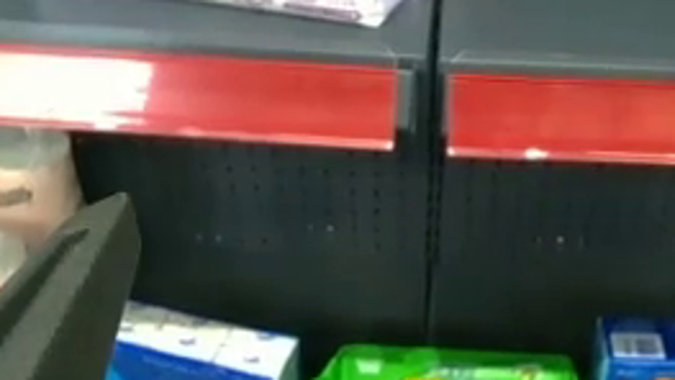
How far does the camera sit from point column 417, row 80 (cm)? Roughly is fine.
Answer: 41 cm
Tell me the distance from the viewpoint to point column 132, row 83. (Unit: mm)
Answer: 417 mm
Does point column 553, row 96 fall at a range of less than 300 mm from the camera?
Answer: no
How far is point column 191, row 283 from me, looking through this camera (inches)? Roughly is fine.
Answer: 33 in
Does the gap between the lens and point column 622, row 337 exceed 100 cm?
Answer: no
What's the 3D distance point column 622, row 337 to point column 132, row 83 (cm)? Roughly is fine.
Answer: 39 cm
